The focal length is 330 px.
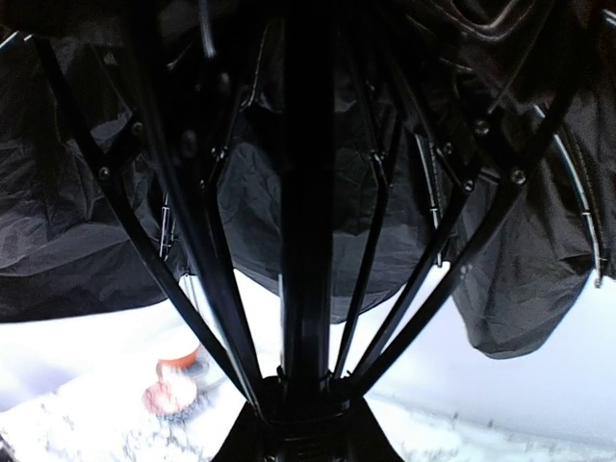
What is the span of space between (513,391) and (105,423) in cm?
77.4

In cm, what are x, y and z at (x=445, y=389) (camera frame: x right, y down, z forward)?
(26.5, 29.3, 51.9)

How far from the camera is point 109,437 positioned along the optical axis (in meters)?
0.484

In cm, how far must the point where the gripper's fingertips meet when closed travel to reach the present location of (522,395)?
54.4

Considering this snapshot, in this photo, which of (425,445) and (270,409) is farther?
(425,445)

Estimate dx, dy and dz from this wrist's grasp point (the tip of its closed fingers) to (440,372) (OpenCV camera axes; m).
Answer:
(0.251, 0.207, 0.428)

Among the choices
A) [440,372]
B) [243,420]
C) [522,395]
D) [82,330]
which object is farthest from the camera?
[82,330]

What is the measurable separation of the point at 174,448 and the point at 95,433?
0.182m

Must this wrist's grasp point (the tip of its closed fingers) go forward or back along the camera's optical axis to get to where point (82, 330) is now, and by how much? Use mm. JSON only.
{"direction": "forward", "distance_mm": 616}

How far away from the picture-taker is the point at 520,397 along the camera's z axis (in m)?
0.423

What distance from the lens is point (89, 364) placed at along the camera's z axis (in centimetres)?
70.5

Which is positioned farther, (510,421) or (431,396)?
(431,396)

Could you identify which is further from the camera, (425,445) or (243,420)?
(425,445)

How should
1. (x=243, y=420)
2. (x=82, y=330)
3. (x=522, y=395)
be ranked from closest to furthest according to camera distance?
(x=243, y=420) < (x=522, y=395) < (x=82, y=330)

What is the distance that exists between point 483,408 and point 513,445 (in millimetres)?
93

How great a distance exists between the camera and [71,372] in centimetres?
65.7

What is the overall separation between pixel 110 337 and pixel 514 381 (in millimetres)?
939

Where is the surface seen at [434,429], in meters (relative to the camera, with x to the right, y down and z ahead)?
(0.238, 0.355, 0.480)

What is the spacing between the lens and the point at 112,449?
45.8 cm

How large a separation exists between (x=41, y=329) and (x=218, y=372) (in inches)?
18.06

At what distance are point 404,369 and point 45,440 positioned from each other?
0.749m

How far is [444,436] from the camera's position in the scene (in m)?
0.459

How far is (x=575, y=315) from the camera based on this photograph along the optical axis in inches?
13.89

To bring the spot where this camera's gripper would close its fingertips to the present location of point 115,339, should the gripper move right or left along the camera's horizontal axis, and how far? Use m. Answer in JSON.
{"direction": "left", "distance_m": 0.510}

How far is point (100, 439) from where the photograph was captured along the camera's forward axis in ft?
1.557

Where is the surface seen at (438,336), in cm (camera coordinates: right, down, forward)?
(23.6, 18.3, 51.2)

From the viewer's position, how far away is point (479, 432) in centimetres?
44.8
